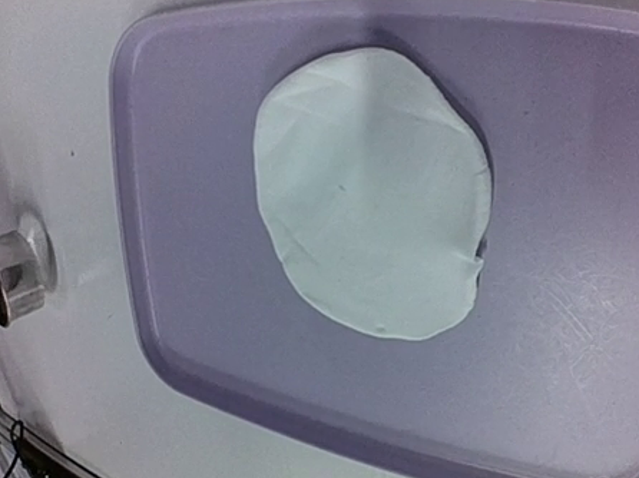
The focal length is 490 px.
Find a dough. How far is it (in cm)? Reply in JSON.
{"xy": [374, 175], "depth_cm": 20.1}
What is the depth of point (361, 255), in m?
0.21
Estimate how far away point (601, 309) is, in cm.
18.5
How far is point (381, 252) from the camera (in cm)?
21.0
